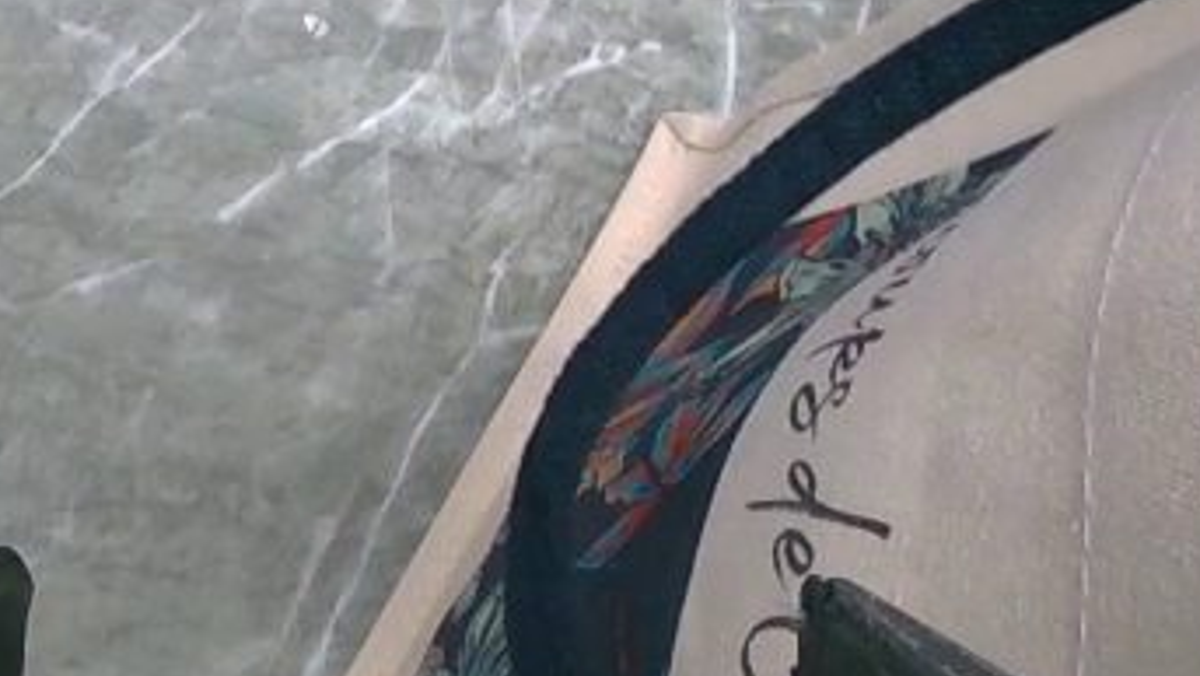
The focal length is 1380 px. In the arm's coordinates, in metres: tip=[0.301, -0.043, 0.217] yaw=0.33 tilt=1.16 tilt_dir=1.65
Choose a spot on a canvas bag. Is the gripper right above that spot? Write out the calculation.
Canvas bag: pixel (1030, 218)
Where the gripper would land: (8, 666)
Offset right in the picture ≈ 0.092 m
Offset up in the picture ≈ 0.057 m
Picture right, in the arm's axes = (cos(yaw), sin(yaw)) = (cos(0.33), sin(0.33)) = (0.946, 0.324)
Picture up, in the arm's axes = (-sin(yaw), cos(yaw)) = (-0.324, 0.946)
Move = offset right × picture right + offset up × picture up = 0.092 × (0.946, 0.324) + 0.057 × (-0.324, 0.946) = (0.069, 0.084) m
Target = tip + move = (0.301, -0.043) + (0.069, 0.084) = (0.370, 0.041) m
Distance to move = √(0.069² + 0.084²) = 0.109 m
Lined up (within 0.02 m)? 0.109 ≥ 0.02, so no
